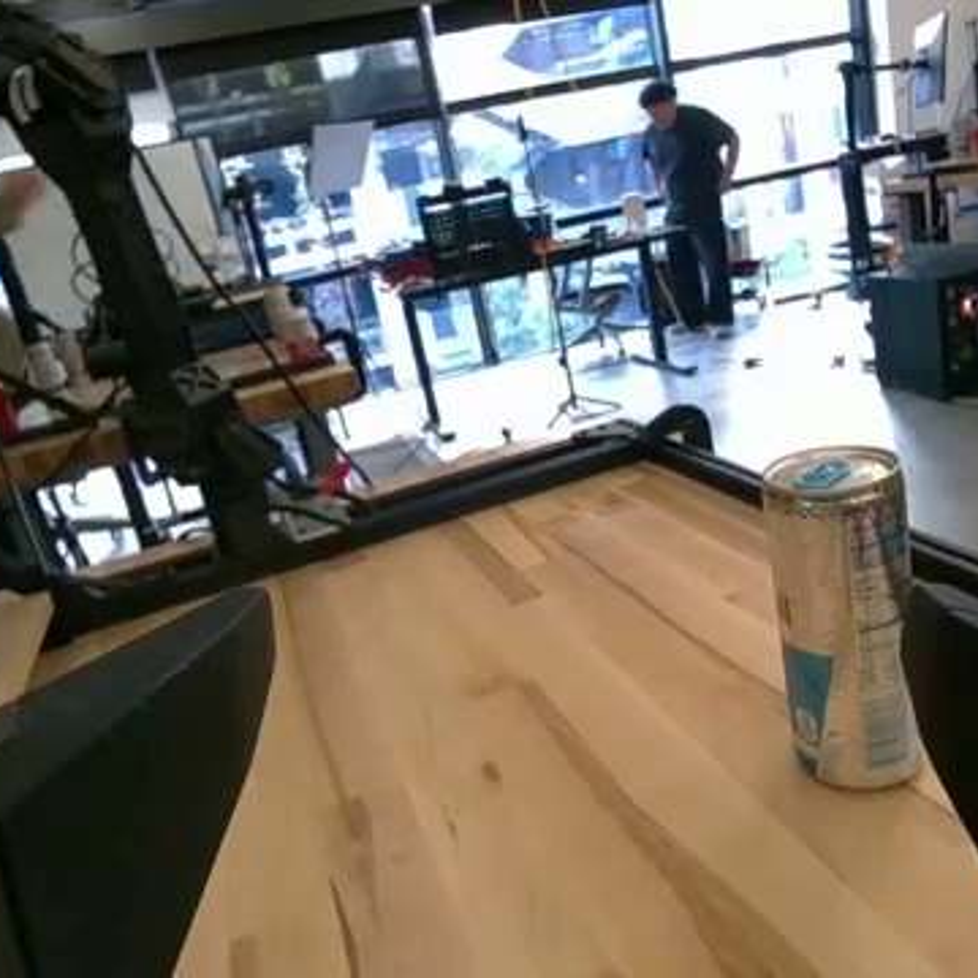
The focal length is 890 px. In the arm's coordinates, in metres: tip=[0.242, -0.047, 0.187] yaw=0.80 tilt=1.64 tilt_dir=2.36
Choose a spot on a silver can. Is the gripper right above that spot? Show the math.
Silver can: pixel (835, 487)
Where the gripper would land: below the picture
Error right in the picture ≈ 0.094 m
Error up in the picture ≈ 0.214 m
Picture right, in the arm's axes = (cos(yaw), sin(yaw)) = (cos(0.80), sin(0.80)) = (0.697, 0.717)
Picture up, in the arm's axes = (-sin(yaw), cos(yaw)) = (-0.717, 0.697)
Move = error right × picture right + error up × picture up = 0.094 × (0.697, 0.717) + 0.214 × (-0.717, 0.697) = (-0.088, 0.217) m
Target = tip + move = (0.242, -0.047) + (-0.088, 0.217) = (0.154, 0.170) m
Distance to move = √((-0.088)² + 0.217²) = 0.234 m
Lined up (within 0.02 m)? 0.234 ≥ 0.02, so no
